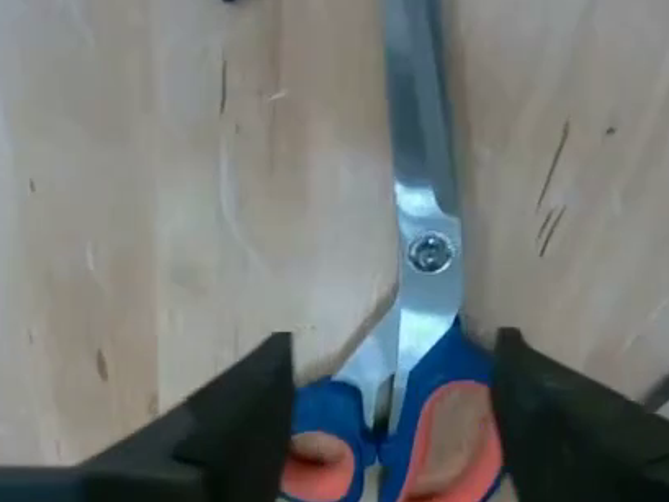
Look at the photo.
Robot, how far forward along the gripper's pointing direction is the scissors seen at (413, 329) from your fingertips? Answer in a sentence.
The scissors seen at (413, 329) are 0.041 metres ahead.
